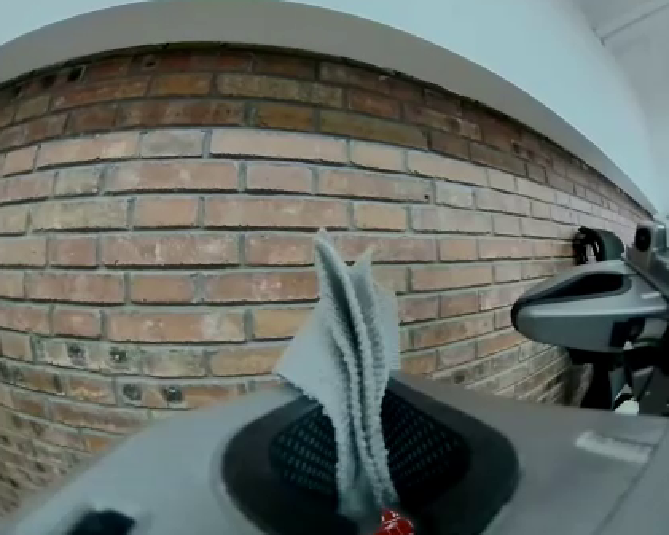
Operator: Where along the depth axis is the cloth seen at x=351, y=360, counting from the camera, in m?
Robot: ~0.079 metres
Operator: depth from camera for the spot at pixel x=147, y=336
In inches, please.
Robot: ~13.0 inches
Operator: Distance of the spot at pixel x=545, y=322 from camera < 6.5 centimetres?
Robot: No
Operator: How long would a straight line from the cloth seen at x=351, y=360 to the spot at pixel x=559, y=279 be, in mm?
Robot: ~190 millimetres
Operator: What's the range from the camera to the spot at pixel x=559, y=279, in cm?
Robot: ~14.9 centimetres
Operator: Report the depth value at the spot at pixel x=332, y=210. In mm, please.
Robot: ~402 millimetres
